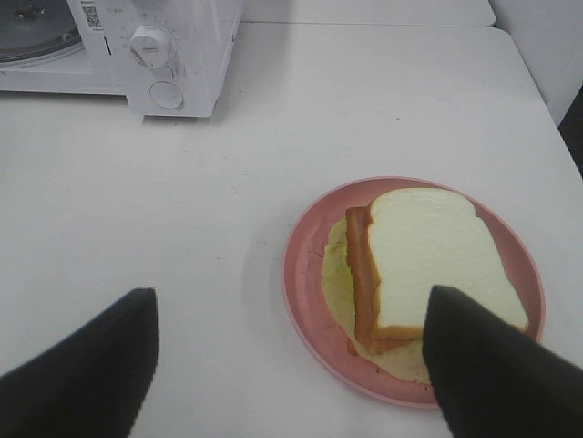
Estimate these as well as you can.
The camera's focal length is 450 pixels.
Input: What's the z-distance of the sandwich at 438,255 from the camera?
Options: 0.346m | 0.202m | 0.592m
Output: 0.346m
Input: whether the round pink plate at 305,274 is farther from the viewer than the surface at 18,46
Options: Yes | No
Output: No
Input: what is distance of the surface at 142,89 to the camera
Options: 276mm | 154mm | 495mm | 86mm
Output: 495mm
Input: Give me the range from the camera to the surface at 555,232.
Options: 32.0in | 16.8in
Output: 16.8in
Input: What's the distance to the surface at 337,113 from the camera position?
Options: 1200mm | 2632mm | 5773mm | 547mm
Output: 547mm
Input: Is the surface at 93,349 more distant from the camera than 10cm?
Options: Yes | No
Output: No
